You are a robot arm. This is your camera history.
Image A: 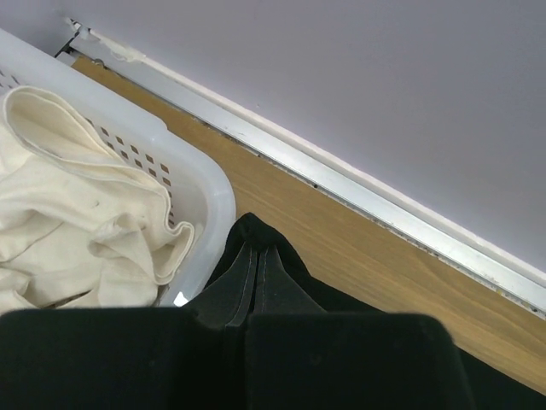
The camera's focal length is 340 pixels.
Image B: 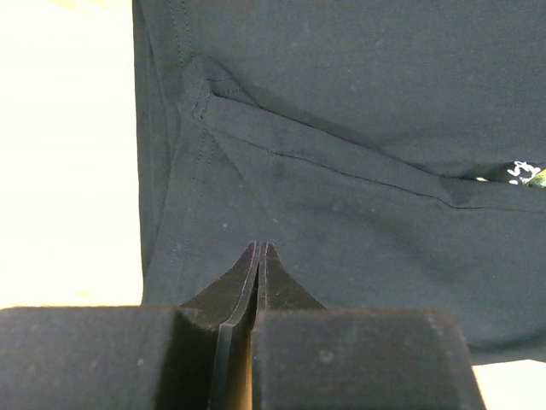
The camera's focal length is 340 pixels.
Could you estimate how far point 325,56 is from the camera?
18.1 cm
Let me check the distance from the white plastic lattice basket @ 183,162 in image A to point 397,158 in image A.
16.8 cm
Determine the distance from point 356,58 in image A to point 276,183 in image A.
12.3 cm
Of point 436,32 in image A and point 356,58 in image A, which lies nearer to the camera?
point 436,32 in image A
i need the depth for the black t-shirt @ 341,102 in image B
18.9 cm
